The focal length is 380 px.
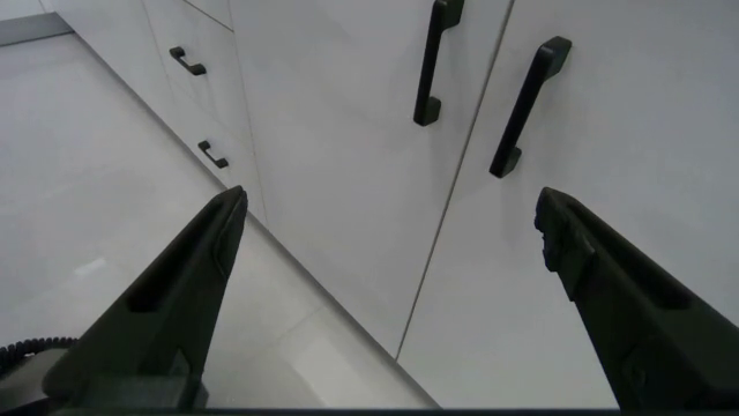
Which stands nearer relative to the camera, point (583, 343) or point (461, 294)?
point (583, 343)

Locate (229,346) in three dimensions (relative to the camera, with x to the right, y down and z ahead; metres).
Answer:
(-0.271, 0.272, 0.746)

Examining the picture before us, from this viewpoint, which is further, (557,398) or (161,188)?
(161,188)

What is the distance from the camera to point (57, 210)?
978 mm

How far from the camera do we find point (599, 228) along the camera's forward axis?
96 millimetres

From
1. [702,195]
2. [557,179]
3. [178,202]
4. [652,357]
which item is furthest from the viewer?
[178,202]

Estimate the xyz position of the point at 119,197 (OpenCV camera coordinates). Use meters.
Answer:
(-0.665, -0.032, 1.013)

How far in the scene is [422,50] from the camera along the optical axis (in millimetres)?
311

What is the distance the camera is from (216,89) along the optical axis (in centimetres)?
67.6

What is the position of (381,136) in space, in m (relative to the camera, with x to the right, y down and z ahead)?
(0.017, -0.078, 0.410)

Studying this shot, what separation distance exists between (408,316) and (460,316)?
0.12 meters

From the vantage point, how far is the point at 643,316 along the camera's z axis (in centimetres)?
7.2

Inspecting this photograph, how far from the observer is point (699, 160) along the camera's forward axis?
0.20 m

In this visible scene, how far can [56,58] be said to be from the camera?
149.1 centimetres

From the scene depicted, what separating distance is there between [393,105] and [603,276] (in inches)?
12.25

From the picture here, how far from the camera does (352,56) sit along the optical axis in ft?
1.25

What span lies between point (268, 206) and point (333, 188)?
0.28 m

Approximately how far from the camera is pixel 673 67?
0.616ft

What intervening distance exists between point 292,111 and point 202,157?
54.6 cm

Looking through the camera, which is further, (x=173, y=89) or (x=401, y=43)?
(x=173, y=89)

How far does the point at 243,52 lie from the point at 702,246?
0.55m

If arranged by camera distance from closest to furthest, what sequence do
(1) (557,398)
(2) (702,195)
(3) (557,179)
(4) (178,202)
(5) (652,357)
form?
(5) (652,357)
(2) (702,195)
(3) (557,179)
(1) (557,398)
(4) (178,202)

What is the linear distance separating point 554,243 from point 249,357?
0.74 m
